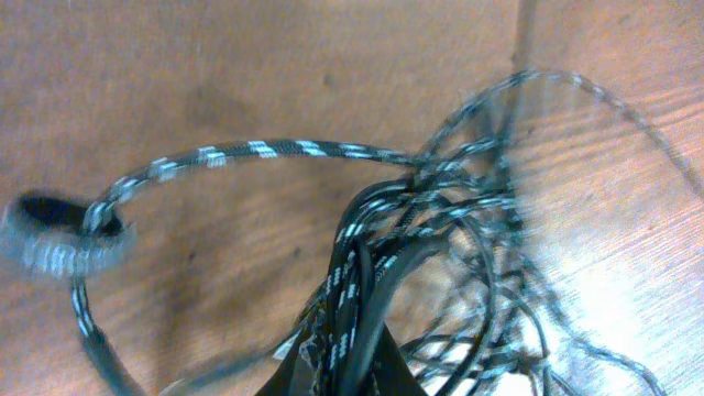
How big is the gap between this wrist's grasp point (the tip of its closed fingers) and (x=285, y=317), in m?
0.088

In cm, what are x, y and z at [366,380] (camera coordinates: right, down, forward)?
(0.2, 3.2, 6.3)

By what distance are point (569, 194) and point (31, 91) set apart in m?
0.311

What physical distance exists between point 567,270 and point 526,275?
36mm

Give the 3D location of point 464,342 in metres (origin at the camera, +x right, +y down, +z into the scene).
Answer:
(0.060, 0.078, 0.192)

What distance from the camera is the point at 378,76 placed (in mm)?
220

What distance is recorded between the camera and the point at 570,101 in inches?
10.38

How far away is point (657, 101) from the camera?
0.293 m

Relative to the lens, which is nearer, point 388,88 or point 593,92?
point 388,88

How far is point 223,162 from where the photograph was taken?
182 millimetres

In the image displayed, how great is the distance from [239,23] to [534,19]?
219 mm

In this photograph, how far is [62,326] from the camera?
148 mm

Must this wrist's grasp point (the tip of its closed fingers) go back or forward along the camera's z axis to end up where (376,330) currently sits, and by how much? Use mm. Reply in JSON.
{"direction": "back", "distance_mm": 19}

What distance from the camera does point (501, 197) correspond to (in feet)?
0.723

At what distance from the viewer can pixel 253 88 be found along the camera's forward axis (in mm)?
195

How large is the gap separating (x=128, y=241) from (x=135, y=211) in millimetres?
14

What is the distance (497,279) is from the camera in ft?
0.678

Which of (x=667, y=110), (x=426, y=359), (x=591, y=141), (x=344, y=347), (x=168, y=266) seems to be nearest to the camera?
(x=344, y=347)

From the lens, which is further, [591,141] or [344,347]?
[591,141]

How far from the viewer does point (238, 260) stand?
0.569ft

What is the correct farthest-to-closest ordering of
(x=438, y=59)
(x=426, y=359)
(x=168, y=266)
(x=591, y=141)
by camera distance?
1. (x=591, y=141)
2. (x=438, y=59)
3. (x=426, y=359)
4. (x=168, y=266)

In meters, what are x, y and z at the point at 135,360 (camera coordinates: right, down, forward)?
(-0.094, 0.070, 0.152)

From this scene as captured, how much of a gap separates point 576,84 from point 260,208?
252 millimetres

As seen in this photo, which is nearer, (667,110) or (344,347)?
(344,347)

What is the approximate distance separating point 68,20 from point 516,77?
0.883 ft

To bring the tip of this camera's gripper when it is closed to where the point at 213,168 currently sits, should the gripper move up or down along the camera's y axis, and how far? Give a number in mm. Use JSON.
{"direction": "up", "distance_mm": 49}

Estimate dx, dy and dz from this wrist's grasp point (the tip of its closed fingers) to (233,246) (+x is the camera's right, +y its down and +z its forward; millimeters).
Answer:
(-57, -10, 79)
